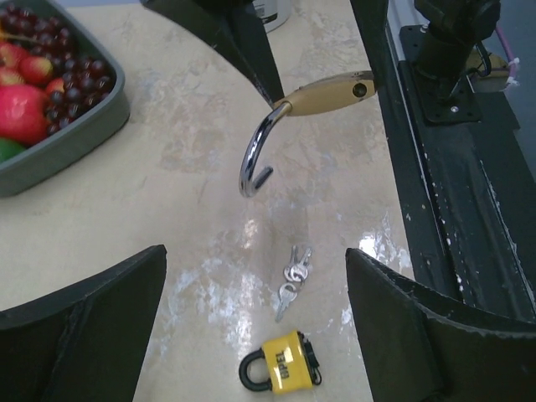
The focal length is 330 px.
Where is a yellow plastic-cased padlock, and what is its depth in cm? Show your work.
Position in the image: (293, 364)
Edge pixels: (242, 383), (314, 354)
Size in pixels = sqrt((314 - 242)**2 + (383 - 354)**2) = 78 px
Real size ~ 6.9 cm
Distance = focal length * real size / size in pixels = 330 * 6.9 / 78 = 29.2 cm
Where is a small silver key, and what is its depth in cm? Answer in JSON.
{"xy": [287, 291], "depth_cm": 33.2}
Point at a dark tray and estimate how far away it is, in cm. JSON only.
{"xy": [47, 158], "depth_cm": 39.0}
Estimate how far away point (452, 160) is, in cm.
39.1
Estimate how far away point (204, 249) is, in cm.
36.2
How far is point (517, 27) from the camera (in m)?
0.493
